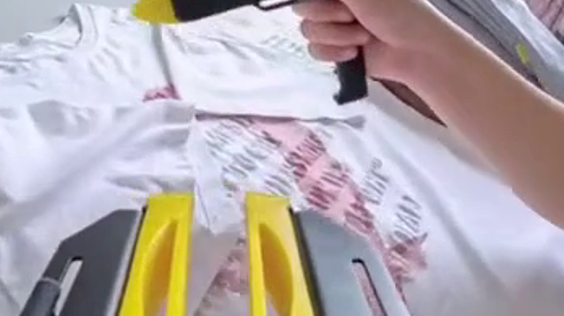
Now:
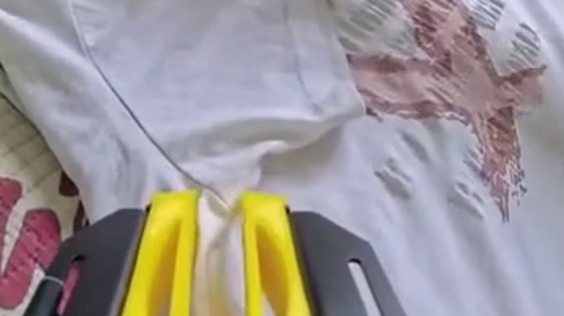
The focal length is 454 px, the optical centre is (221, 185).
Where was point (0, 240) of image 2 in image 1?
out of view
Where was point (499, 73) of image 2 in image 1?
[387, 244]
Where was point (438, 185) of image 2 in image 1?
out of view
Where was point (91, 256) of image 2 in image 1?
on the gripper
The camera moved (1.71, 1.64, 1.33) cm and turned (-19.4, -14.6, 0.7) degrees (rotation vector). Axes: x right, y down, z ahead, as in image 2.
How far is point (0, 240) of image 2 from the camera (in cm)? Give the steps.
Match in image 1: out of view, so can't triangulate
Depth by eye ≈ 20.9 cm
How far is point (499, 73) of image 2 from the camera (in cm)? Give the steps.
Match in image 1: (387, 244)
Lens distortion: too large to triangulate
Depth by eye ≈ 27.4 cm
